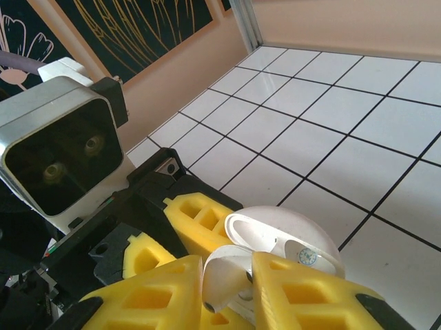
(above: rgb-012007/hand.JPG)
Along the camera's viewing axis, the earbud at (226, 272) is 0.090m out.
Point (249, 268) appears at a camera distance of 0.091m.
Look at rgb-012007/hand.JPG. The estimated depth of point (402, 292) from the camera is 0.258m.
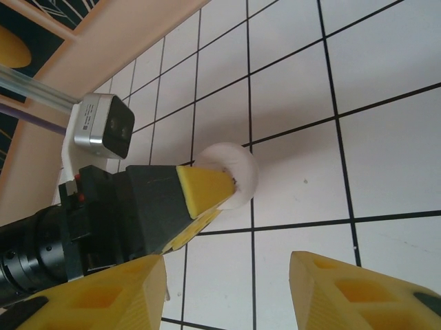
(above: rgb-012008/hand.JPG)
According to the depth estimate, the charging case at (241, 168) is 0.186m from the camera.
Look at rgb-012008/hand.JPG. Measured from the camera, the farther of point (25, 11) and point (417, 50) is point (25, 11).
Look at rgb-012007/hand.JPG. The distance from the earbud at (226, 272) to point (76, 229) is 0.085m.
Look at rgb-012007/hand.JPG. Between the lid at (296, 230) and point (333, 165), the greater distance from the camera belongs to point (333, 165).
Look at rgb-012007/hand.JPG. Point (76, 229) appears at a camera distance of 0.133m.
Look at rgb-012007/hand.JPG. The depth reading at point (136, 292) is 0.069m.
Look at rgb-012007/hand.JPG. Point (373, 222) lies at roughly 0.312m from the camera.
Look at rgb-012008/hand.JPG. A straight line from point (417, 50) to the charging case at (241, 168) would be 0.191m long.
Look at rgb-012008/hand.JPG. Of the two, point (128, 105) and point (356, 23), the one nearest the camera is point (356, 23).
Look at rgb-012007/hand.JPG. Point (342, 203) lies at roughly 0.344m from the camera.
